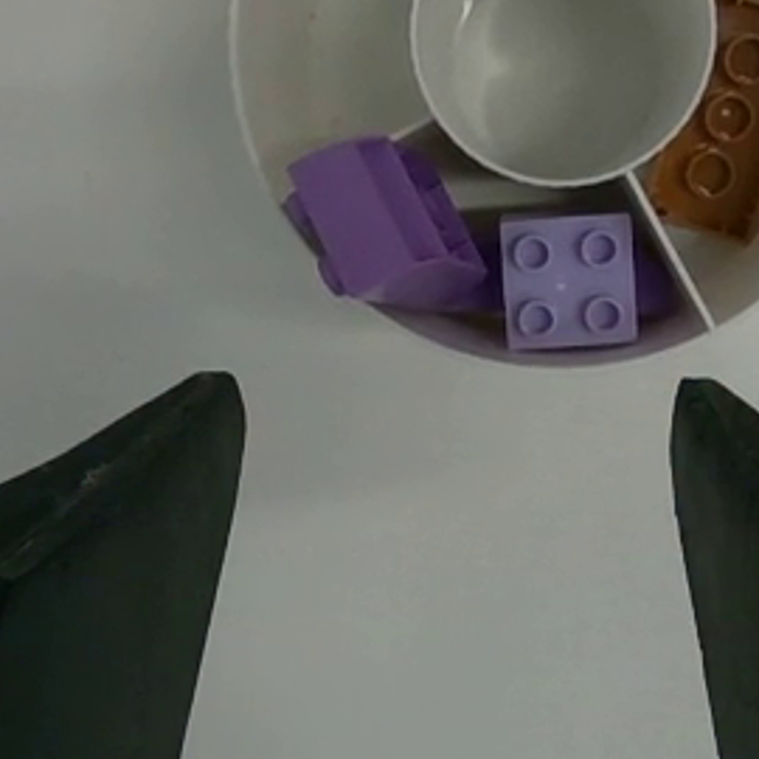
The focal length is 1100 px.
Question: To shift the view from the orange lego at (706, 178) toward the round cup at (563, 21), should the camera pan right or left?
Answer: left

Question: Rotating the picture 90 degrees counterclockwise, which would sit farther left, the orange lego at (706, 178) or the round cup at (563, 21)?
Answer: the round cup

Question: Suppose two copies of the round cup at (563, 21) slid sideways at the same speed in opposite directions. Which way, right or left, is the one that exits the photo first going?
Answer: right

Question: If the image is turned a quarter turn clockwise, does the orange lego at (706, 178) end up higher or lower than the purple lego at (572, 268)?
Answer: lower

